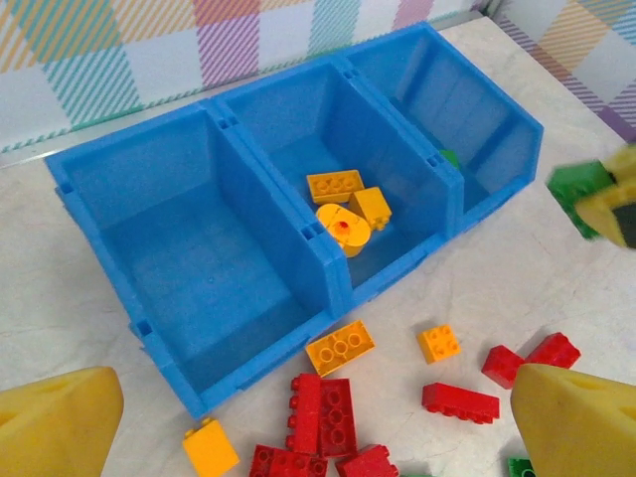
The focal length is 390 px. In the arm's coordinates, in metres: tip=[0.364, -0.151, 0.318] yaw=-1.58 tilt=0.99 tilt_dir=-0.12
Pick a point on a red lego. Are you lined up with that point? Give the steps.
Red lego: pixel (467, 404)
Spot straight below the gripper: (261, 444)
Offset right in the picture ~ 0.189 m
Offset up in the picture ~ 0.032 m
Picture right, in the arm's axes = (cos(yaw), sin(yaw)) = (cos(-1.58), sin(-1.58)) = (-0.009, -1.000)
Picture up, in the arm's axes = (-sin(yaw), cos(yaw)) = (1.000, -0.009)
Move = offset right * picture right + offset up * picture up = 0.189 * (-0.009, -1.000) + 0.032 * (1.000, -0.009) = (0.030, -0.189) m
Target = tip + move = (0.364, -0.151) + (0.030, -0.189) = (0.394, -0.340) m
Length of the move = sqrt(0.030**2 + (-0.189)**2) = 0.191 m
Lined up (within 0.02 m)? 0.191 >= 0.02, so no
